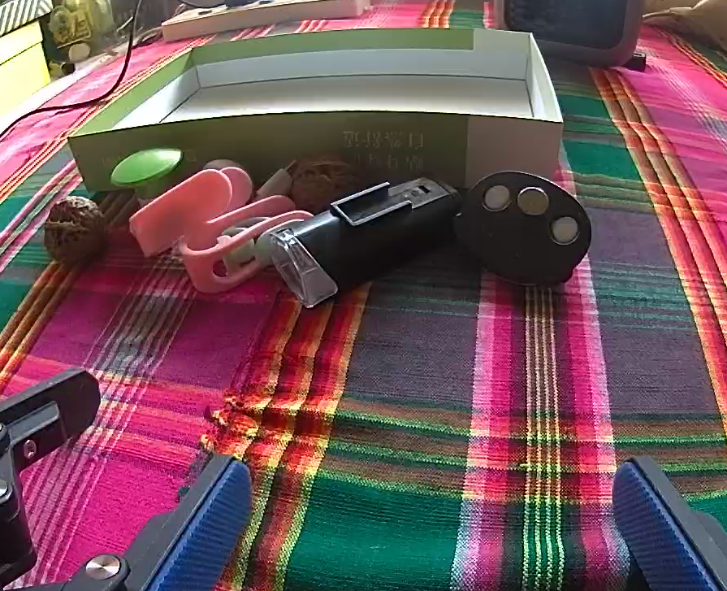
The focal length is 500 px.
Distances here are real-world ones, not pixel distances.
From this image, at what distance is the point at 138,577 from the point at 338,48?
32.0 centimetres

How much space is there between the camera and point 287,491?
11.7cm

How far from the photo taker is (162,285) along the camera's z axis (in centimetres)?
18.1

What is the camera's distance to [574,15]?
309 mm

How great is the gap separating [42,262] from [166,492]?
0.15 meters

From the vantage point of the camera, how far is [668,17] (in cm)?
46.4

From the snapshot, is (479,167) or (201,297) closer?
(201,297)

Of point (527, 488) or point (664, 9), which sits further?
point (664, 9)

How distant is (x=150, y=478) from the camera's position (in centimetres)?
12.2

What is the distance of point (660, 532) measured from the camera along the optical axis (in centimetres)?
7.2

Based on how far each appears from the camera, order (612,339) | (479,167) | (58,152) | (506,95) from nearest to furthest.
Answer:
(612,339) → (479,167) → (506,95) → (58,152)

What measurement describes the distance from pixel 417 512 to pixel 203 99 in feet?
1.02

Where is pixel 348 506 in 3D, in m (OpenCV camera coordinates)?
(-0.005, 0.050, 0.113)

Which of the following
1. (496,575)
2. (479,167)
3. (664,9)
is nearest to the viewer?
(496,575)

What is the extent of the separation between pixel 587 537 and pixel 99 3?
2.598 feet

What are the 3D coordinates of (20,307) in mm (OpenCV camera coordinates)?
(-153, 2, 185)

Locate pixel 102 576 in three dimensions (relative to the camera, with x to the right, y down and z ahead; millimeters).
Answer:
(-44, 44, 64)

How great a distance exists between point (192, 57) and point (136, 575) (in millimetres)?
349

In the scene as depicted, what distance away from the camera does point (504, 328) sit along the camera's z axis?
15.0cm

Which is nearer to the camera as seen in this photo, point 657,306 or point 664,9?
point 657,306

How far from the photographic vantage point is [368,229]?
15.9cm

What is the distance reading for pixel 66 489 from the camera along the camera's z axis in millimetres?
120

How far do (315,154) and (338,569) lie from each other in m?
0.16
